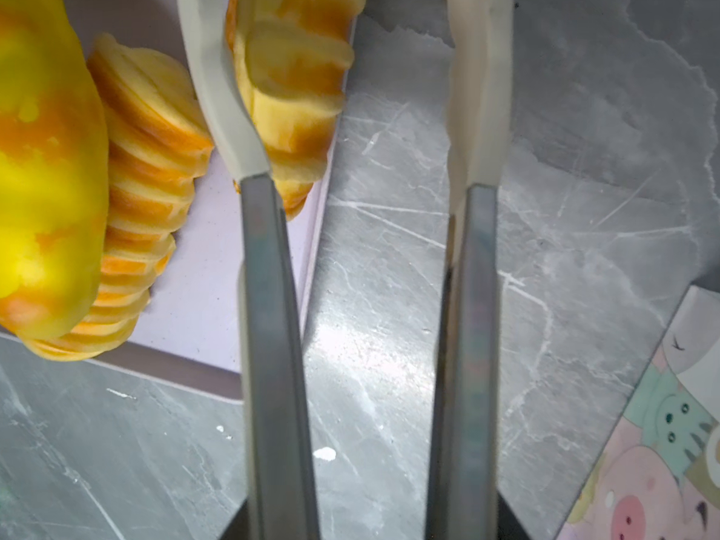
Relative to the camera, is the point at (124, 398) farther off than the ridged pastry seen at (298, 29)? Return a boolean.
true
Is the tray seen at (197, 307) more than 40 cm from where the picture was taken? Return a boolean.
false
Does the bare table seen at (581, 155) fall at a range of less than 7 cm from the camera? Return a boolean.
false
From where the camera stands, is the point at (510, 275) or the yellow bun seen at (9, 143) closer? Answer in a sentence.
From the camera's viewpoint, the closer of the point at (510, 275) and the yellow bun seen at (9, 143) is the yellow bun seen at (9, 143).
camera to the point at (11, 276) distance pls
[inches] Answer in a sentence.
From the viewpoint of this photo, the point at (11, 276) is 5.1 in away.
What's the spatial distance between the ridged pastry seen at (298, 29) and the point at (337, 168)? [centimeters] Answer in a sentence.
A straight line from the ridged pastry seen at (298, 29) to the point at (337, 168) would be 7.4 cm long.
